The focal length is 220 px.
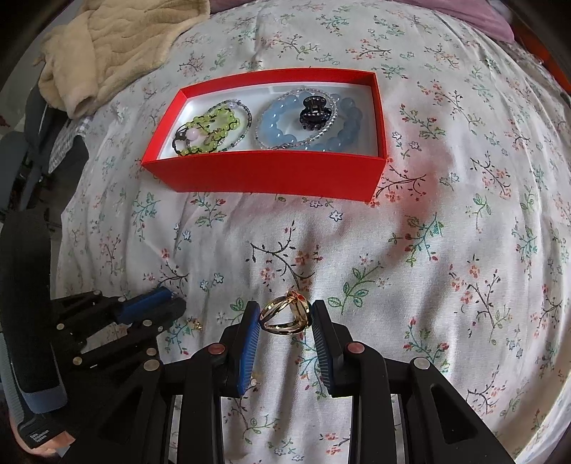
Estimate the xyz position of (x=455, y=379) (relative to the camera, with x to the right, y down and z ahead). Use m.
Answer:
(0.127, 0.097, 0.107)

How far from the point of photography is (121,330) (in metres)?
0.178

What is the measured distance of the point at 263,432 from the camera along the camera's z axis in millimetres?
129

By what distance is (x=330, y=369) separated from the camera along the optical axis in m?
0.071

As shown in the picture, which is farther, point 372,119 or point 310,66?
point 310,66

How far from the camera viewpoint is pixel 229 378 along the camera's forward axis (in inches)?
2.66

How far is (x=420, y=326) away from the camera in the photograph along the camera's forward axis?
12.8cm

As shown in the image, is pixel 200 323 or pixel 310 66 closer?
pixel 200 323

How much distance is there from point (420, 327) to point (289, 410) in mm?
112

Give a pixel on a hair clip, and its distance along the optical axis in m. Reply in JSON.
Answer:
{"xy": [316, 111], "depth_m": 0.127}

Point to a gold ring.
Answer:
(286, 316)

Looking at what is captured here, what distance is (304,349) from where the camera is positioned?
14.3 centimetres

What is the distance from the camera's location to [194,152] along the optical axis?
0.146 m

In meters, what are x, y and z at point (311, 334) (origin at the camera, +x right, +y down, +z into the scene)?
(0.017, 0.059, 0.145)

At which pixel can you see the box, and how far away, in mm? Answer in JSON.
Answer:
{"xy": [264, 171], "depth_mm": 139}

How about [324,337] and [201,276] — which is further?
[201,276]

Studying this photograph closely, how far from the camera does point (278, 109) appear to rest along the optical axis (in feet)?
0.462

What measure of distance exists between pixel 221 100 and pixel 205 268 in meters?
0.151

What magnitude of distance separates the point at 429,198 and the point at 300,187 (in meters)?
0.099

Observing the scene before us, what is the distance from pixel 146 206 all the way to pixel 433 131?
28.9 centimetres
